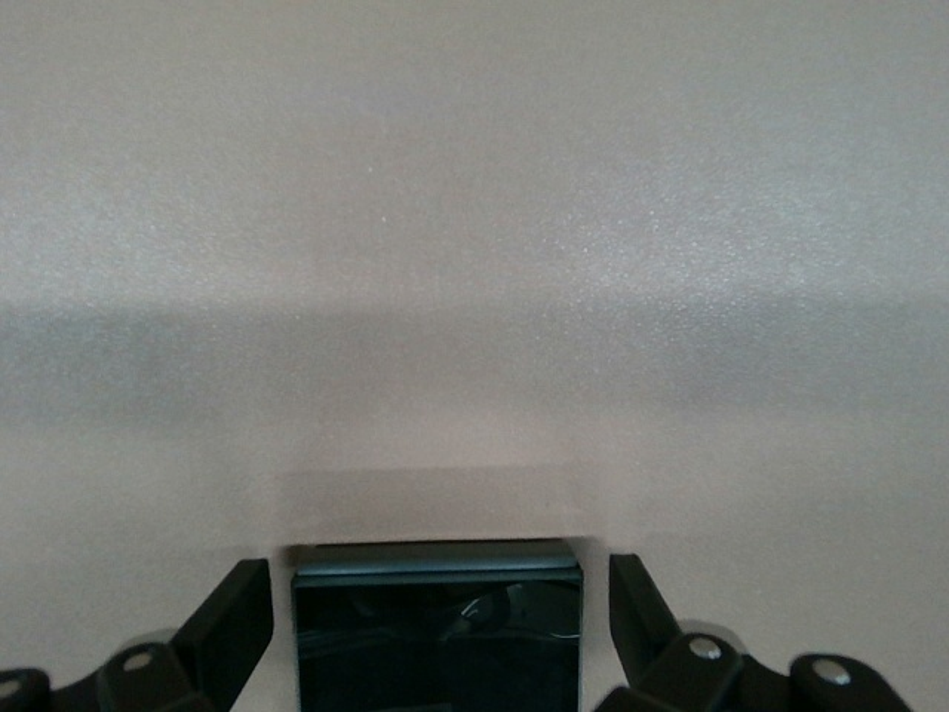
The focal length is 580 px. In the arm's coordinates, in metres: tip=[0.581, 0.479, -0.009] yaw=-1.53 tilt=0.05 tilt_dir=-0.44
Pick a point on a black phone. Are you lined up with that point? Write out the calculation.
Black phone: pixel (438, 623)
Spot straight below the gripper: (440, 567)
Offset right in the image ≈ 0.001 m
Offset up in the image ≈ -0.003 m
Image right, in the arm's axes = (cos(yaw), sin(yaw)) = (cos(-1.53), sin(-1.53)) = (0.041, -0.999)
Image up, in the arm's axes = (-sin(yaw), cos(yaw)) = (0.999, 0.041)
Move = offset right × image right + offset up × image up = 0.001 × (0.041, -0.999) + (-0.003) × (0.999, 0.041) = (-0.003, -0.001) m
Target = tip + move = (0.581, 0.479) + (-0.003, -0.001) = (0.578, 0.478) m
Distance to move = √((-0.003)² + (-0.001)²) = 0.003 m
Lined up (within 0.02 m)? 0.003 < 0.02, so yes
